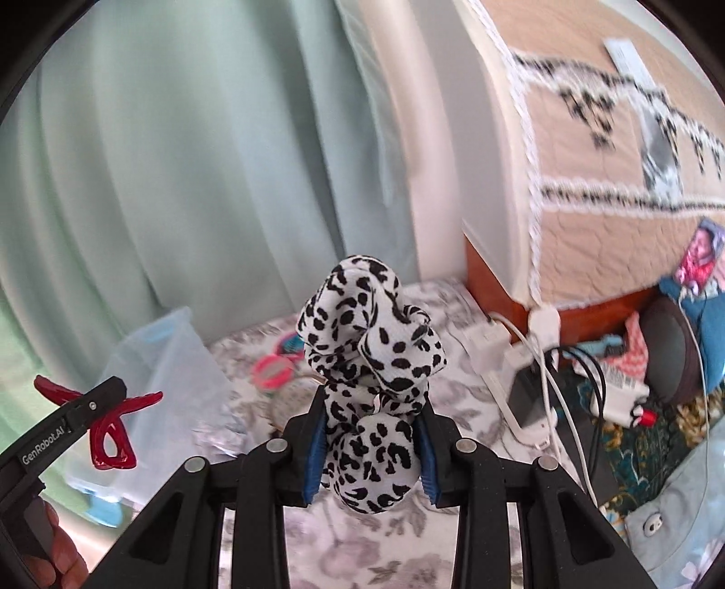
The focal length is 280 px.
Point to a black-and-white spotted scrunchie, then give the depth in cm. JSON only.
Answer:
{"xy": [372, 358], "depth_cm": 8.9}

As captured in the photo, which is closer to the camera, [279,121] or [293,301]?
[279,121]

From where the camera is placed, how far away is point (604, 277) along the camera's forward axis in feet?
0.848

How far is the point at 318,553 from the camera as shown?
214 mm

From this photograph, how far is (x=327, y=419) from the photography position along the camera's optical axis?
0.328 feet

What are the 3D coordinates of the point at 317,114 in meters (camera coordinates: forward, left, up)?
(0.289, 0.064, 0.267)

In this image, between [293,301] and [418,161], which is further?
[293,301]

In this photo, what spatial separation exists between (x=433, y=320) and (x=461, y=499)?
393mm

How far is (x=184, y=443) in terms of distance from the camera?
27.0cm

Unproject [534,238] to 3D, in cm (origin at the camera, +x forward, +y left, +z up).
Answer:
(25.6, -18.2, 8.8)

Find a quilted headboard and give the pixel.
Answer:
[612, 181]

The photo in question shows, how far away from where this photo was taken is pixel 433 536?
0.208 m

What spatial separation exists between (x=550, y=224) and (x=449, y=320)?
230 millimetres

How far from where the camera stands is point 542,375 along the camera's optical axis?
0.190 meters

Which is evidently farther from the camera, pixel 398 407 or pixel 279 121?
pixel 279 121

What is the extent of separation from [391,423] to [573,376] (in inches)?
16.69

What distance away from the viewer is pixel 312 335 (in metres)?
0.102

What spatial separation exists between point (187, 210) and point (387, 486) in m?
0.441

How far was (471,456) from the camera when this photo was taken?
70 mm
